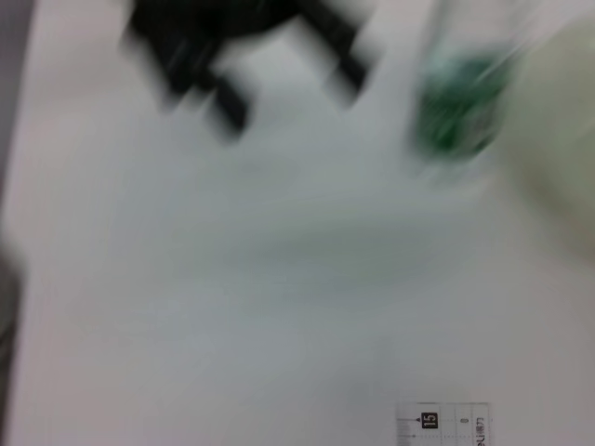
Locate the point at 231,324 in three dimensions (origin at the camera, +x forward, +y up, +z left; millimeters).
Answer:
(347, -62, 44)

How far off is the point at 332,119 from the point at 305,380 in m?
0.219

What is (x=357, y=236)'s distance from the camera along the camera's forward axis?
1.252 feet

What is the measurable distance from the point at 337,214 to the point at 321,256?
0.038m

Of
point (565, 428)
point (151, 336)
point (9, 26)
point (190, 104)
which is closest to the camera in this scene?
point (565, 428)

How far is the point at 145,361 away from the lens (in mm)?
336

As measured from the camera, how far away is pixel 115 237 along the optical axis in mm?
394

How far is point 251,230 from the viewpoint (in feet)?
1.281

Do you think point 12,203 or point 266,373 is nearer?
point 266,373

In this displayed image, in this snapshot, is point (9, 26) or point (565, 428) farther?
point (9, 26)

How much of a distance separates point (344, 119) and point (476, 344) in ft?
0.683

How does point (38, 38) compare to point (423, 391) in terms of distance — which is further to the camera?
point (38, 38)

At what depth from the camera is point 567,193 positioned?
392mm

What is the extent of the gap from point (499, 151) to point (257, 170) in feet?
0.591

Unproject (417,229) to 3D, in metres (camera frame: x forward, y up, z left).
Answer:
(0.382, -0.004, -0.077)

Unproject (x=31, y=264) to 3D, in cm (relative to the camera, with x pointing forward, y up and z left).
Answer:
(38.4, -2.7, 18.4)

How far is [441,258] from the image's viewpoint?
14.43 inches

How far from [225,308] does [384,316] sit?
0.099 metres

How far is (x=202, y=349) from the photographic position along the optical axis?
0.338 m

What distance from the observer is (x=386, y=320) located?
342mm

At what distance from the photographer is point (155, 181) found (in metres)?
0.424

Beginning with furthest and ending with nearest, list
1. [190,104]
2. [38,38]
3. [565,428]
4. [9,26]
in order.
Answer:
[9,26], [38,38], [190,104], [565,428]

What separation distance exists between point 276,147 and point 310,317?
151mm
